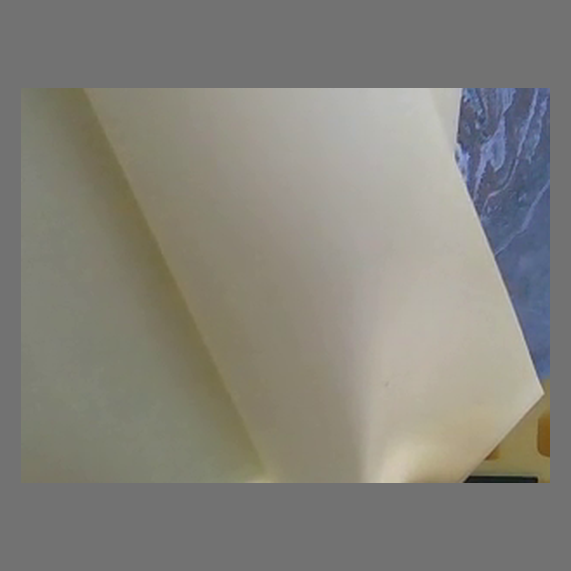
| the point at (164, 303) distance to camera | 8.0 centimeters. |
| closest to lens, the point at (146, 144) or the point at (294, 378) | The point at (146, 144). |
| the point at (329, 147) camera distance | 8.9 centimeters. |
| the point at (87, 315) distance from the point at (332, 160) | 3.8 centimeters. |
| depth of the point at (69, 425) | 7.5 centimeters. |
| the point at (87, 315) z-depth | 7.3 centimeters. |
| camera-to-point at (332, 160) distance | 9.0 centimeters. |
